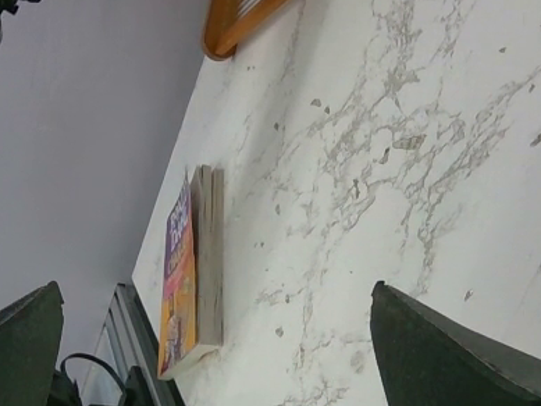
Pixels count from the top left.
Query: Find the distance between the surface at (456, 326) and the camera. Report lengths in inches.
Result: approx. 4.5in
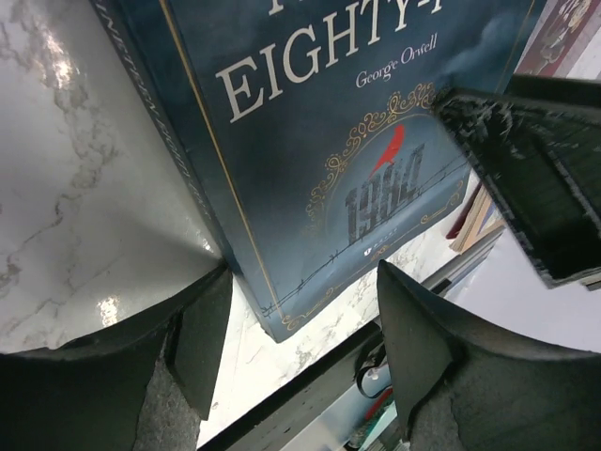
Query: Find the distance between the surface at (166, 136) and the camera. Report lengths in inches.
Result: approx. 3.5in
